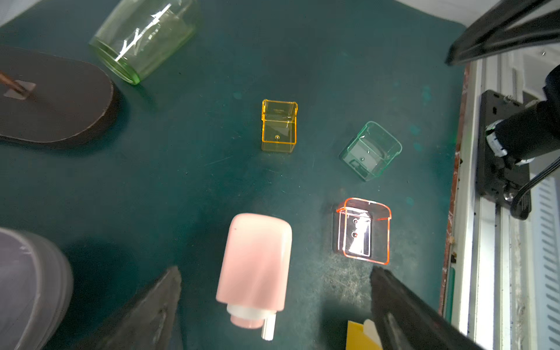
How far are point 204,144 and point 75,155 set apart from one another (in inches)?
6.11

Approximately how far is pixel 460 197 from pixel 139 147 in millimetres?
450

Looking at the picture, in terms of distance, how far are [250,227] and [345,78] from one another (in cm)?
28.9

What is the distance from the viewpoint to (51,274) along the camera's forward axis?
0.502ft

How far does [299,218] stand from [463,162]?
10.77 inches

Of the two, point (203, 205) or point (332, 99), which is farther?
point (332, 99)

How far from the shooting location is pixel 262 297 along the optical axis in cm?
14.6

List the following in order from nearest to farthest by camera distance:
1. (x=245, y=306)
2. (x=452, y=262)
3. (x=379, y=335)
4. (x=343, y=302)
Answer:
(x=379, y=335) < (x=245, y=306) < (x=343, y=302) < (x=452, y=262)

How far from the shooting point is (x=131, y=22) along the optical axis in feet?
0.813

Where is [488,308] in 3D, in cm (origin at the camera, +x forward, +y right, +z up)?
(23.1, 25.0, -15.4)

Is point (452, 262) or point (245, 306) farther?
point (452, 262)

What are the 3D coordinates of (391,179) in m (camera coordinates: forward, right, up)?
(0.275, 0.160, -0.015)

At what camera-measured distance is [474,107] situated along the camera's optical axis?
340mm

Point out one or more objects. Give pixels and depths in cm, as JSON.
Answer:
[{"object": "pink sharpener", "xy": [257, 260], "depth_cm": 15.3}]

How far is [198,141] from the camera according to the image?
0.878ft

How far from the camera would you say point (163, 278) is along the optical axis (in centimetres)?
7.8

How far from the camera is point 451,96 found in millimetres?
342

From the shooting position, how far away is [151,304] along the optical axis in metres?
0.074
